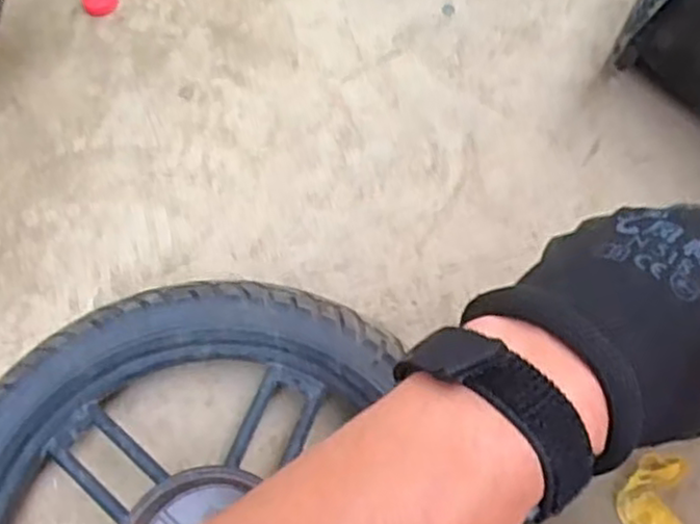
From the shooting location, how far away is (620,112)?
681 mm

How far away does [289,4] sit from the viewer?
72.1cm

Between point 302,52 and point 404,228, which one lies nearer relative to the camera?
point 404,228

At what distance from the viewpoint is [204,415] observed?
55.3 cm

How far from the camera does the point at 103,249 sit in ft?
1.985

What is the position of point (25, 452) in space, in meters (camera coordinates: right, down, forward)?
(-0.217, 0.128, 0.484)

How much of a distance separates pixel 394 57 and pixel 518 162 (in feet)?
0.508

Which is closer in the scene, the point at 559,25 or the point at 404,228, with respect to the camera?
the point at 404,228

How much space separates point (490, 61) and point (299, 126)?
0.630 ft

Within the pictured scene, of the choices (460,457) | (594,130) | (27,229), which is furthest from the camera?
(594,130)

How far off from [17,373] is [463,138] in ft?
1.354

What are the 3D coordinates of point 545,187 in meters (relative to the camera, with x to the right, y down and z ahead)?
(0.169, -0.064, 0.650)

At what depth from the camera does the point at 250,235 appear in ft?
2.026

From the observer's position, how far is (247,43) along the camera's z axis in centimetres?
70.0

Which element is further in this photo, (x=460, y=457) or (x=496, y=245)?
(x=496, y=245)

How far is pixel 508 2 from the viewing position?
2.402ft

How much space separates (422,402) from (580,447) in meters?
0.049

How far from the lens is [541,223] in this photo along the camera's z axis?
636 mm

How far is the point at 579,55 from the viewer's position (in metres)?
0.706

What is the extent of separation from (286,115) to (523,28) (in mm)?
247

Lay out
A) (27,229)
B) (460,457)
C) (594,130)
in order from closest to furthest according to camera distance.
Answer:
(460,457)
(27,229)
(594,130)

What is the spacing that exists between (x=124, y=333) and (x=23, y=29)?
1.189 feet

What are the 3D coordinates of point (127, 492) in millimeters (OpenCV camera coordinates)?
(-160, 165, 521)
